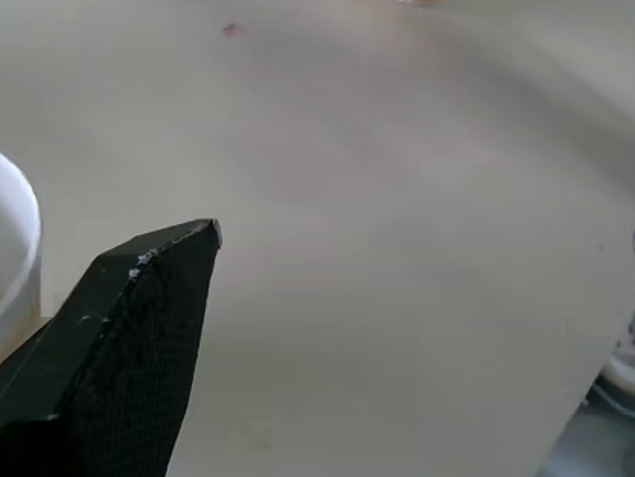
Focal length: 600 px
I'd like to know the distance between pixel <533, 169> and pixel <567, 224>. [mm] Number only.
37
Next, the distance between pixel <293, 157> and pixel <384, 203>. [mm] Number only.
49
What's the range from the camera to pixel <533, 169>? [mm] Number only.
327
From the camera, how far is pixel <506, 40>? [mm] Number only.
392
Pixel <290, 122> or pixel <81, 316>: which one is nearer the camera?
pixel <81, 316>
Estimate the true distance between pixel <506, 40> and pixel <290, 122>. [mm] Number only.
187
